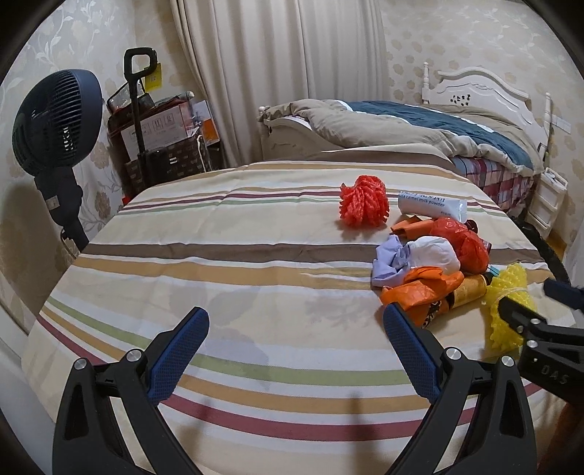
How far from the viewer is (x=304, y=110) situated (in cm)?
93.2

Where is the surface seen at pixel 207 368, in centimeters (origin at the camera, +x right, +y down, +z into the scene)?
(-6.5, 9.4, 14.4)

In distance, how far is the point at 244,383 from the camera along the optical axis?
0.442ft

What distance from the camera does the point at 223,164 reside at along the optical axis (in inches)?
70.62

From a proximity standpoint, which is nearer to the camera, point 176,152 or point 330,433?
point 330,433

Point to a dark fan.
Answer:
(55, 121)

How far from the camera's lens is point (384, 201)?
24.5 centimetres

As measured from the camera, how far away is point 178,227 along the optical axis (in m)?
0.30

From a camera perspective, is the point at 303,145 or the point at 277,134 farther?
the point at 277,134

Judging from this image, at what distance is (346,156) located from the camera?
419mm

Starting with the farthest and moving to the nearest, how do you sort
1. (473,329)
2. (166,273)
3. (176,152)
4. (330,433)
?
(176,152), (166,273), (473,329), (330,433)

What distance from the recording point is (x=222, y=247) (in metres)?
0.26

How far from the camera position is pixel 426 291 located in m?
0.14

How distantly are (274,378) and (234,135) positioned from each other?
197.3cm

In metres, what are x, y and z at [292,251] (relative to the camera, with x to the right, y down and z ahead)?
(-0.001, 0.007, 0.239)

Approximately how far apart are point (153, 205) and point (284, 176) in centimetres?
26.6

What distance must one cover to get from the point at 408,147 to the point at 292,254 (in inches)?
14.28

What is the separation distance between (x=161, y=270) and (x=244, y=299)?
12.0 cm
